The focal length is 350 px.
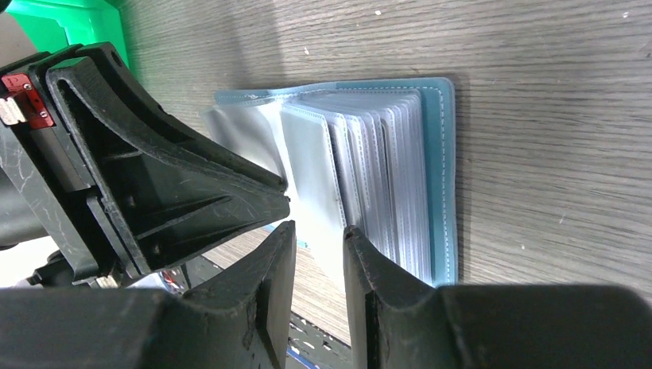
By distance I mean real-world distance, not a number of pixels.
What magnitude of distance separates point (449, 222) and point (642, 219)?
61 mm

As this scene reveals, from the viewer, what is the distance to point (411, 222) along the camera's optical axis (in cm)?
14.7

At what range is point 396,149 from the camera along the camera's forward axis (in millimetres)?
131

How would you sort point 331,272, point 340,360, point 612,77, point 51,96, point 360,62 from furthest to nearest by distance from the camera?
point 340,360
point 331,272
point 360,62
point 51,96
point 612,77

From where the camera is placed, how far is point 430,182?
5.72 inches

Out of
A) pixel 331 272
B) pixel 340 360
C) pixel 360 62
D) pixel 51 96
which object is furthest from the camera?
pixel 340 360

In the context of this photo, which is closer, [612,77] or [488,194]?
[612,77]

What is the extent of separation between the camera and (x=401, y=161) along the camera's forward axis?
13.4cm

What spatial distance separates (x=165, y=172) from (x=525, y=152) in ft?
0.495

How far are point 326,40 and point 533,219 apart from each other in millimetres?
117

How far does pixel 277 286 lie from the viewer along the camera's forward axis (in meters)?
0.093

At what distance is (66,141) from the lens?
0.130 m

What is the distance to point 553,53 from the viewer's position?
0.106m

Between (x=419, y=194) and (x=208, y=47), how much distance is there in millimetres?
169

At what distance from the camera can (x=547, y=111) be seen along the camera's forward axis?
11.3 centimetres

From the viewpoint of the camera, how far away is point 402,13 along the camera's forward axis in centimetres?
13.2

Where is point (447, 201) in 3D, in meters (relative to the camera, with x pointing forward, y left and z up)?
(0.143, -0.051, -0.007)

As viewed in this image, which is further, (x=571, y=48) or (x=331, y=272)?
(x=331, y=272)

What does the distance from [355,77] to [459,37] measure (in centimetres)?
5.0

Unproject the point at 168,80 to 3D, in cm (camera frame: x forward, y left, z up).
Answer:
(28.0, 12.9, 8.5)

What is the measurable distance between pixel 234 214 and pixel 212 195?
1.6cm

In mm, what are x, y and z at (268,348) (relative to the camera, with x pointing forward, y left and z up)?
(79, 13, -38)

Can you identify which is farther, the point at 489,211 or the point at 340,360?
the point at 340,360
